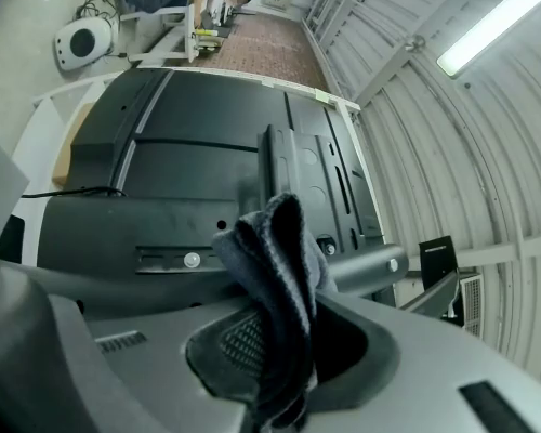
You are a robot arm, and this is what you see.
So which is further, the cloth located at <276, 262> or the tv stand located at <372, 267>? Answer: the tv stand
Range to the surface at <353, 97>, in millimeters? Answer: 1754 millimeters
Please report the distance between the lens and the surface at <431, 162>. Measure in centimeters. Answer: 103.0 centimeters
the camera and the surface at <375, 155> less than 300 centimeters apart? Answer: yes
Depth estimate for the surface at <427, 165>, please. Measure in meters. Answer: 1.061 meters
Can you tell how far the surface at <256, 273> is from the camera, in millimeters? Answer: 83 millimeters
